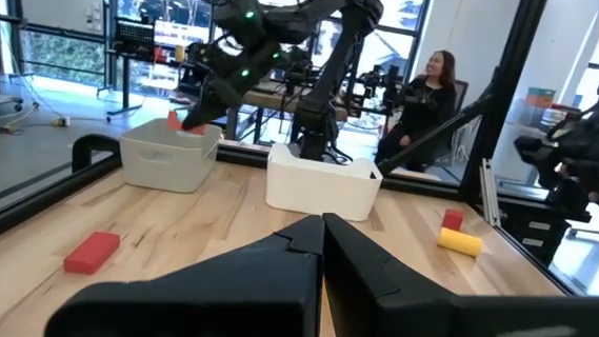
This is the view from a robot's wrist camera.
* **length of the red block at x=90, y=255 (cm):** 6
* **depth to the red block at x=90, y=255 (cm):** 37
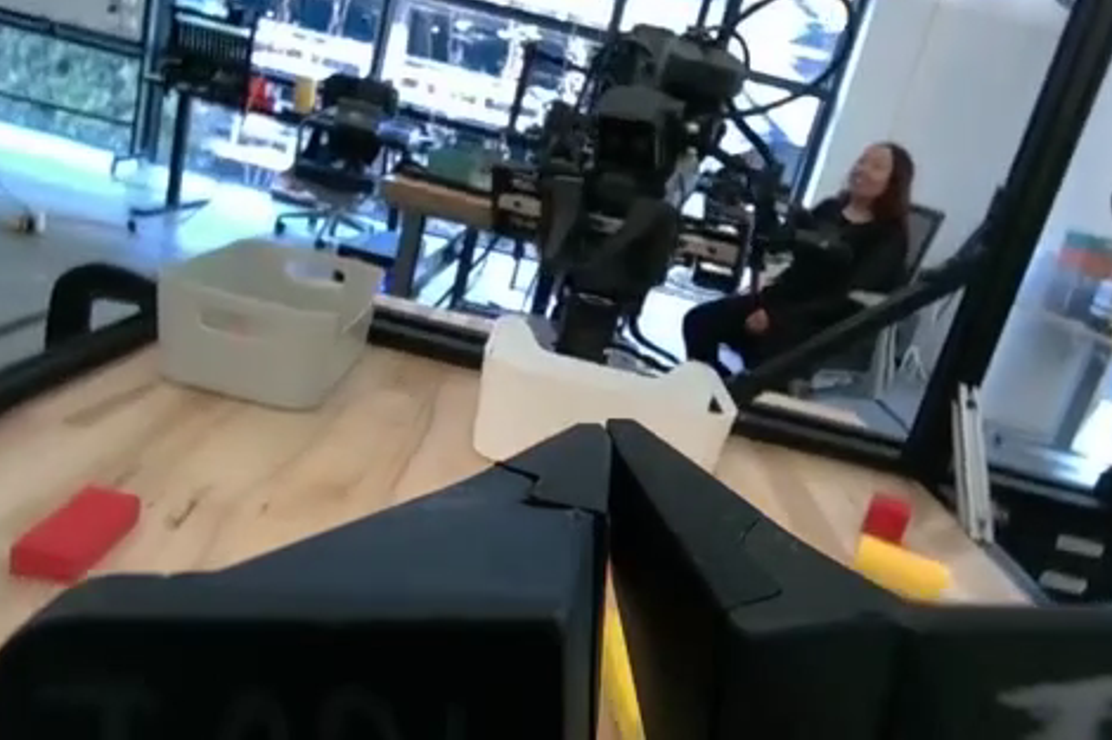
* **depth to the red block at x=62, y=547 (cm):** 37
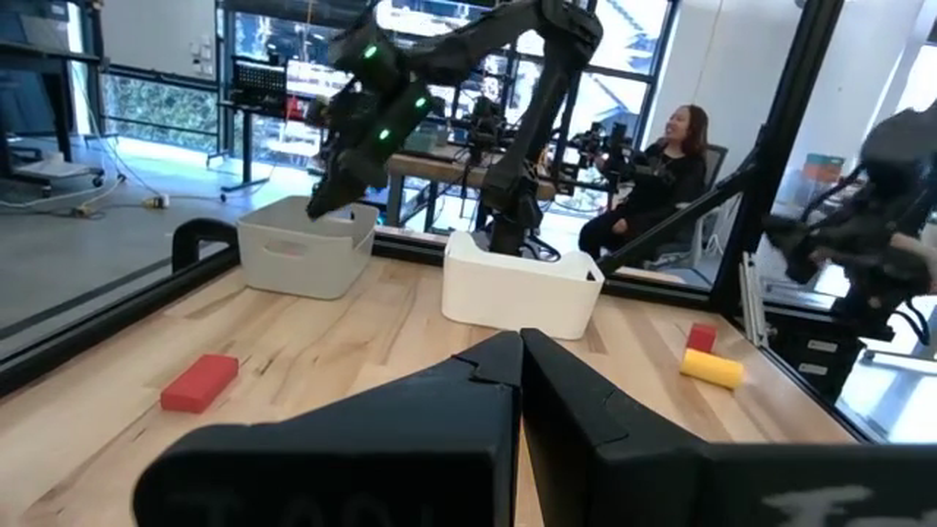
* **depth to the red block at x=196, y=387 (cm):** 37
